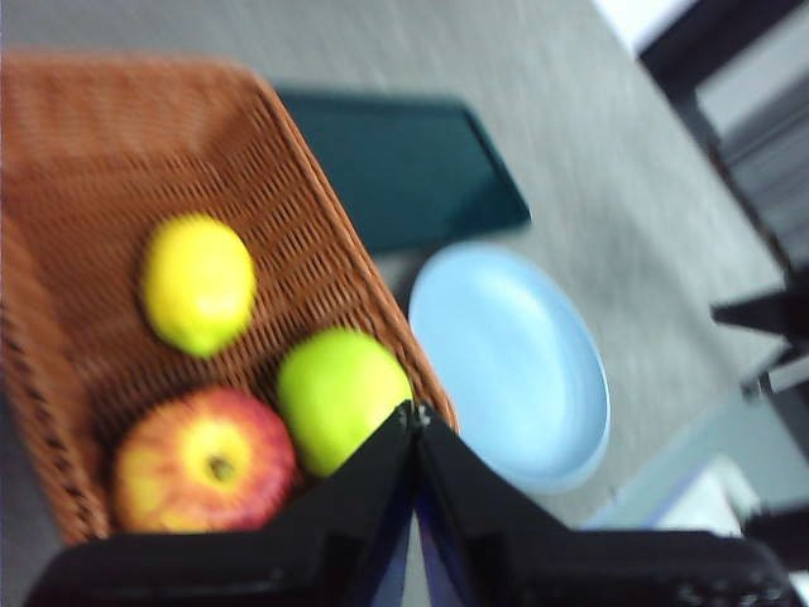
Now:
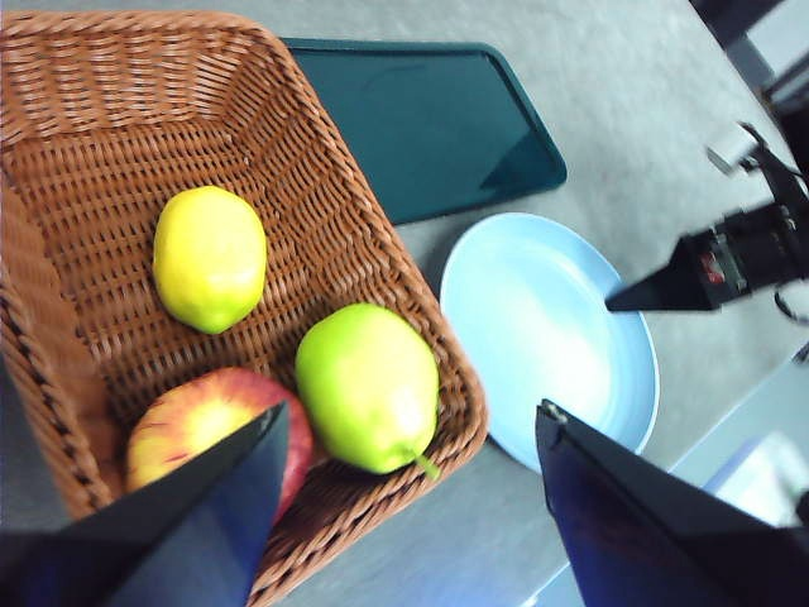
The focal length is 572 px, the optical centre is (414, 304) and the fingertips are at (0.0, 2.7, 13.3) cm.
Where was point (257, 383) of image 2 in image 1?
[243, 404]
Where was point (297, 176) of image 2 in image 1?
[281, 210]
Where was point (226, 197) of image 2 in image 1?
[216, 227]
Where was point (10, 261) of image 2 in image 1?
[10, 283]
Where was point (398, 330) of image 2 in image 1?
[377, 355]
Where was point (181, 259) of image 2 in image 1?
[171, 284]
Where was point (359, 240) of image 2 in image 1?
[339, 272]
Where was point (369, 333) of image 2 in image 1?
[350, 357]
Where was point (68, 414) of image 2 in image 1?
[60, 427]
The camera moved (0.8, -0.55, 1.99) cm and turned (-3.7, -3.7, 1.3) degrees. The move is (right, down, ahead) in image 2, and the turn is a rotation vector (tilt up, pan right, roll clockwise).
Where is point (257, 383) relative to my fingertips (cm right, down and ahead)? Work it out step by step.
In image 1: (243, 404)
Lens distortion: small
Corrected for the turn = (243, 404) rotated by (3.7, 3.7, -1.3) degrees = (286, 368)
Disparity in x = 286 - 257 = 29 px
Pixels from centre = 286 - 414 = -128 px
Depth = (focal length · move right - pixels from centre · move ahead) / disparity = (572 · 0.8 - (-128) · 1.99) / 29 = (457.6 - (-254.72)) / 29 = 712.32 / 29 = 24.6 cm
Right of the camera = (x - centre x) · depth / focal length = (257 - 414) · 24.6 / 572 = -6.8 cm
Down from the camera = (y - centre y) · depth / focal length = (383 - 304) · 24.6 / 572 = 3.4 cm
From the fingertips = (right, down, depth) - fingertips = (-6.8, 3.4, 24.6) - (0.0, 2.7, 13.3) = (-6.8, 0.7, 11.3) cm
If I closed now, would that point be between the fingertips? no
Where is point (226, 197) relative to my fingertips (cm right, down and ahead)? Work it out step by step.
In image 1: (216, 227)
Lens distortion: small
Corrected for the turn = (216, 227) rotated by (3.7, 3.7, -1.3) degrees = (253, 195)
Disparity in x = 253 - 226 = 27 px
Pixels from centre = 253 - 414 = -161 px
Depth = (focal length · move right - pixels from centre · move ahead) / disparity = (572 · 0.8 - (-161) · 1.99) / 27 = (457.6 - (-320.39)) / 27 = 777.99 / 27 = 28.8 cm
Right of the camera = (x - centre x) · depth / focal length = (226 - 414) · 28.8 / 572 = -9.5 cm
Down from the camera = (y - centre y) · depth / focal length = (197 - 304) · 28.8 / 572 = -5.4 cm
From the fingertips = (right, down, depth) - fingertips = (-9.5, -5.4, 28.8) - (0.0, 2.7, 13.3) = (-9.5, -8.1, 15.5) cm
If I closed now, would that point be between the fingertips? no
